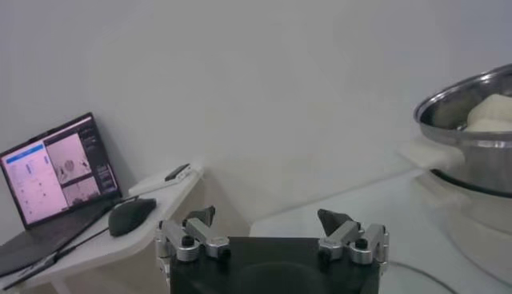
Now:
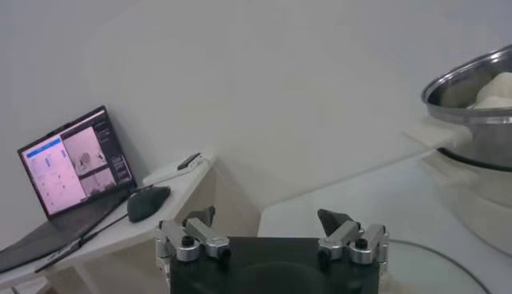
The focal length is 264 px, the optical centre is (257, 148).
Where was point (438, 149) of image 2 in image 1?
[431, 170]
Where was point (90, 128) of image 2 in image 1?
[76, 134]
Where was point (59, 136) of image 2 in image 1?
[42, 142]
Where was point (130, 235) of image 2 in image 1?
[111, 250]
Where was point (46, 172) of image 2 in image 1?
[26, 178]
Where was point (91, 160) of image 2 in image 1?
[75, 168]
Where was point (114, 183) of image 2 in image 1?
[97, 192]
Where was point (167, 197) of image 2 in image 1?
[152, 210]
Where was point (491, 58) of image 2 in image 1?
[482, 80]
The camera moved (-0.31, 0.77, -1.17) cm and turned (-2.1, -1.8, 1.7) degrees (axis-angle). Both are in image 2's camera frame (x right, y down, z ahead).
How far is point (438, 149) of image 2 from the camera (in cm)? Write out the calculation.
Same point in image 1: (431, 170)
Lens distortion: small
With the camera's turn undone = (431, 170) rotated by (2.1, 1.8, -1.7) degrees = (443, 155)
Parallax in y = 155 - 149 = 6 px, too small to triangulate
Estimated depth ≈ 37.7 cm
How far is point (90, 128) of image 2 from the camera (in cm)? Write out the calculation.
Same point in image 1: (76, 134)
Lens distortion: small
With the camera's turn undone = (76, 134) rotated by (2.1, 1.8, -1.7) degrees = (87, 130)
Parallax in x = 87 - 90 = -3 px, too small to triangulate
Estimated depth ≈ 74.3 cm
